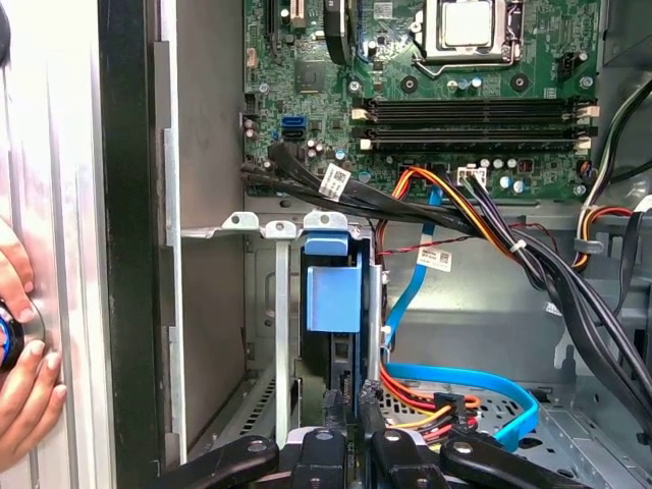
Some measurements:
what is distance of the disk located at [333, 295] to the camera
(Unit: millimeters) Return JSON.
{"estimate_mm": 160}

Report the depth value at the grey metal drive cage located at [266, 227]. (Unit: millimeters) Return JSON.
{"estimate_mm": 160}

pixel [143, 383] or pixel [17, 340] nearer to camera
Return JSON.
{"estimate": "pixel [143, 383]"}

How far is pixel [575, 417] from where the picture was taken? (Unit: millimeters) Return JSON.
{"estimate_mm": 278}

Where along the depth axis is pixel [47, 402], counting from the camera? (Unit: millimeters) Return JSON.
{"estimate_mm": 345}

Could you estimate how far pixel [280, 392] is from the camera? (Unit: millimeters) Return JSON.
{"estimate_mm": 170}

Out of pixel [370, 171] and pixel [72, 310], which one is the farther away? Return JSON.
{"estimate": "pixel [72, 310]"}

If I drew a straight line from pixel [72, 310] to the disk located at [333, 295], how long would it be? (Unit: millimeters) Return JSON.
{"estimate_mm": 295}

